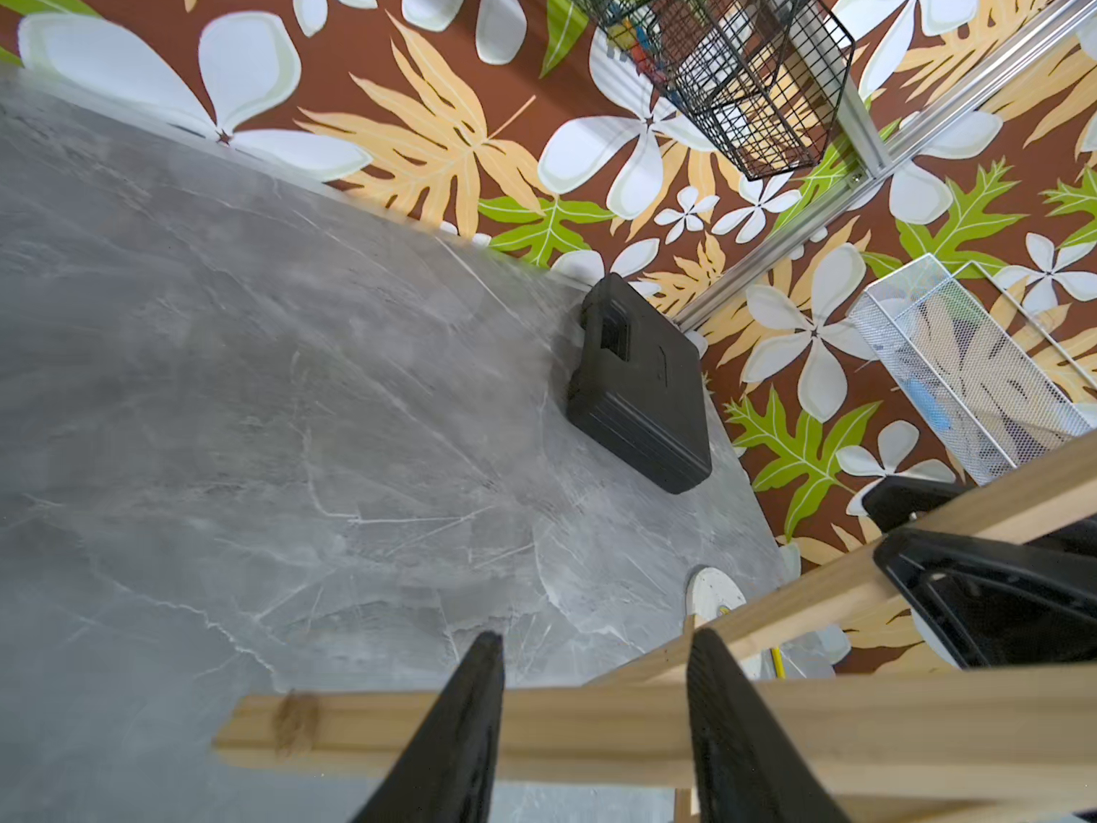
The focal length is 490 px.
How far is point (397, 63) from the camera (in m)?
0.42
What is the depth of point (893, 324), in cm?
58.4
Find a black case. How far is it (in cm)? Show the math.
Location: (634, 384)
Endpoints: (585, 339), (710, 453)
Size in pixels = sqrt((710 - 585)^2 + (453 - 339)^2) = 169 px
True size ≈ 19.9 cm
Distance = focal length * true size / size in pixels = 490 * 19.9 / 169 = 57.7 cm
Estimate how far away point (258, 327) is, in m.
0.35
